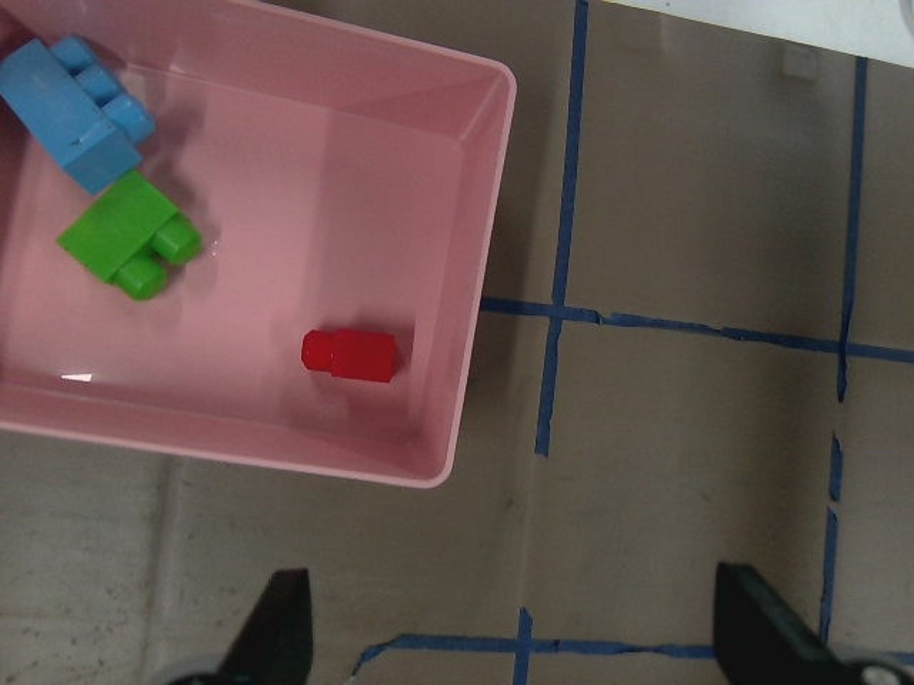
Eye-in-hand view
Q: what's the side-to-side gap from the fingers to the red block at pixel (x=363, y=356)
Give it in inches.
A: 3.0 in to the left
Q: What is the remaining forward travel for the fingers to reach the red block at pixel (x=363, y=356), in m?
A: 0.277 m
